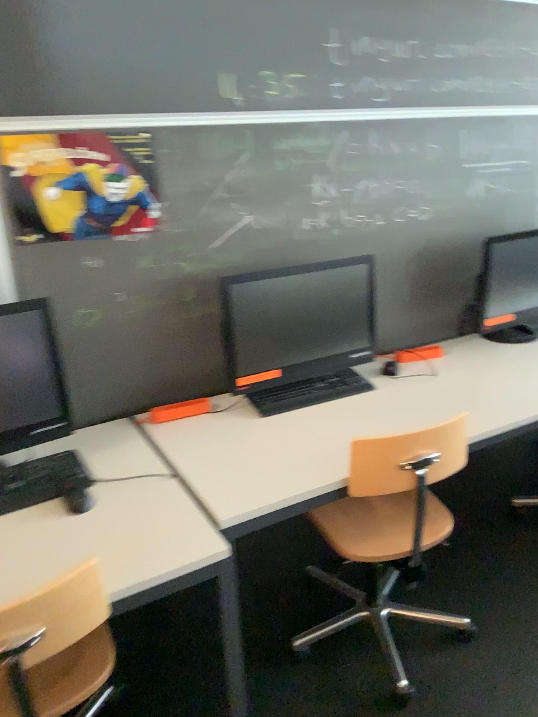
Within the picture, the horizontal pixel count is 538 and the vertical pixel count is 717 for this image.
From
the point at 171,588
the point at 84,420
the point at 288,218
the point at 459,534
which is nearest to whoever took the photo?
the point at 171,588

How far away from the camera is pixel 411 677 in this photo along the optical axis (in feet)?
5.96

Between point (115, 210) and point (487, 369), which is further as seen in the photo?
point (487, 369)

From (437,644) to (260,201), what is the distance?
1574 millimetres

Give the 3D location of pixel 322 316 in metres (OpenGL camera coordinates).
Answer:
(0.19, 0.12, -2.03)

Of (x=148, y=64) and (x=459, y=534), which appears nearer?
(x=148, y=64)

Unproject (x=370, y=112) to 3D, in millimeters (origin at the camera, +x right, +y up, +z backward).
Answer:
(382, 894, -2229)

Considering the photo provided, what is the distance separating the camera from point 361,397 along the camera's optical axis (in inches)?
80.4

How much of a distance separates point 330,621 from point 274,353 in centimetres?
92

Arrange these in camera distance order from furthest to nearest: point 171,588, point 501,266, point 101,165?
1. point 501,266
2. point 101,165
3. point 171,588

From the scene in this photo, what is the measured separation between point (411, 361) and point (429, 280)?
399 millimetres

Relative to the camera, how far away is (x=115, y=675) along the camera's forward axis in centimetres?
186

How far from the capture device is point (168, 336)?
2008mm

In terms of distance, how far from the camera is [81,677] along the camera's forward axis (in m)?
1.37

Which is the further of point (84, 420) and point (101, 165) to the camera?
point (84, 420)

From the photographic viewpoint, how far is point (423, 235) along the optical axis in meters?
2.41

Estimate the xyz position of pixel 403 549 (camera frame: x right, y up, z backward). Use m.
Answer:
(0.39, -0.56, -1.69)

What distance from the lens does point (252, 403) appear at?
6.59 ft

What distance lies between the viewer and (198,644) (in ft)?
6.50

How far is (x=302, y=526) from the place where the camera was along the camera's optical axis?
2.51 meters

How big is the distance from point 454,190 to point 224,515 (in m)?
1.68

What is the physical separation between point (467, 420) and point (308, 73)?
4.32 feet

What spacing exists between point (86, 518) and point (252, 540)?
116cm
